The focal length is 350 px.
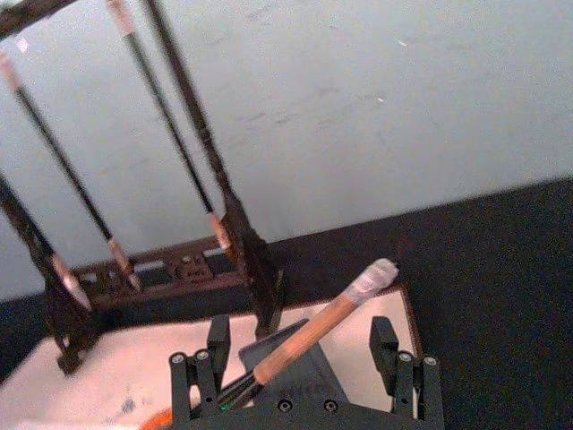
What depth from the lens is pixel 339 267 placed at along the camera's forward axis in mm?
418

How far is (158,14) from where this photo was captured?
261 millimetres

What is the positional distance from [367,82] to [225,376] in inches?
13.79

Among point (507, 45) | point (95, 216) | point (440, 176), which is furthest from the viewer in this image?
point (440, 176)

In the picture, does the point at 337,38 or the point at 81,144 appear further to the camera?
the point at 81,144

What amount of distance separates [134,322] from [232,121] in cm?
28.9

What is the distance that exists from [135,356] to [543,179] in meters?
0.53

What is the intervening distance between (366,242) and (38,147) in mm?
492

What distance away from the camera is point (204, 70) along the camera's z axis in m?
0.43

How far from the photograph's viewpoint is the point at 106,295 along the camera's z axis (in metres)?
0.41

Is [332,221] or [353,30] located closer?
[353,30]

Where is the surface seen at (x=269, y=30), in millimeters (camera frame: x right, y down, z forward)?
(-18, -210, 399)

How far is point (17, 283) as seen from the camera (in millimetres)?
672

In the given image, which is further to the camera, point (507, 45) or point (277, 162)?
point (277, 162)

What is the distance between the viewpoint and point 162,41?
10.50 inches

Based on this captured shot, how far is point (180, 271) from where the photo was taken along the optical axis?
378mm

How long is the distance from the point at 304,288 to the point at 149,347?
0.625 ft

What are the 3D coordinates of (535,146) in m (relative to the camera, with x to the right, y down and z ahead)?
(0.298, -0.082, 0.414)

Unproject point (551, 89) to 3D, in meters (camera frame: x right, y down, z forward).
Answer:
(0.294, -0.139, 0.384)

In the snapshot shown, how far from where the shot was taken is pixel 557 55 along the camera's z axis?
1.212ft

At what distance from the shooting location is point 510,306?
0.29m

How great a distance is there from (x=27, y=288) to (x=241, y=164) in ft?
1.71

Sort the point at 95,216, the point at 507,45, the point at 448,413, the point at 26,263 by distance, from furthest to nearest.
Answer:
1. the point at 26,263
2. the point at 507,45
3. the point at 95,216
4. the point at 448,413
